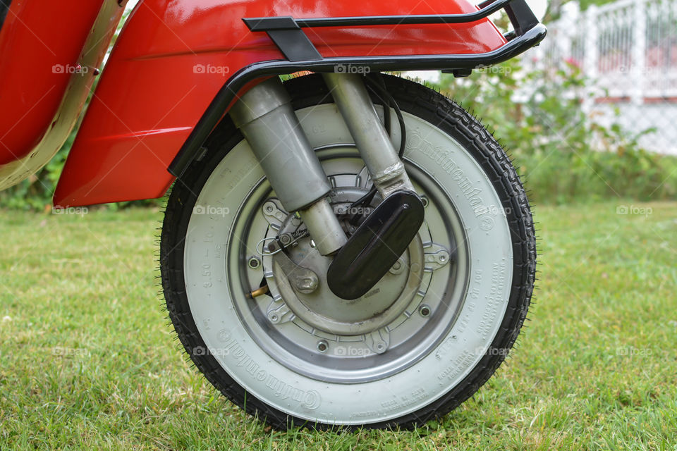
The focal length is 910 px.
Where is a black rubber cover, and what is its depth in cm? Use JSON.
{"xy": [376, 244], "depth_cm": 99.6}
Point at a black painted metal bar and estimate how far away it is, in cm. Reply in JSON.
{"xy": [332, 65], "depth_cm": 96.6}
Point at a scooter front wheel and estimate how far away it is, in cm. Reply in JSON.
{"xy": [380, 326], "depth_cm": 108.6}
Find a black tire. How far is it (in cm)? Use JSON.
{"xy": [411, 106], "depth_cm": 104.2}
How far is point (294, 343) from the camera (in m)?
1.100
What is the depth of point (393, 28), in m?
0.985
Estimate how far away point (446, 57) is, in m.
0.976
